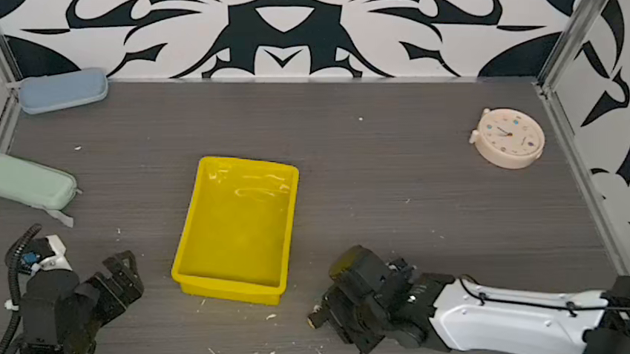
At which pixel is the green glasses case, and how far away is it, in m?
(10, 177), 1.041 m
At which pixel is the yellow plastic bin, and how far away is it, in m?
(236, 240), 0.973 m
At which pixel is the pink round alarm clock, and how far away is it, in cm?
(506, 139), 110.0 cm
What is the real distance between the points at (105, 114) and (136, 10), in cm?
22.8
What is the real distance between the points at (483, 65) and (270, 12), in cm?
50.3
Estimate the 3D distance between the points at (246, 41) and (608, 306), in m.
0.860
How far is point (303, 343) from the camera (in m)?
0.876
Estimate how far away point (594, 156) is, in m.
1.158
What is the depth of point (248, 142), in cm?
115.8
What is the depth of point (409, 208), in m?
1.034
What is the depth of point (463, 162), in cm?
110.3
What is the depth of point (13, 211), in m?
1.034
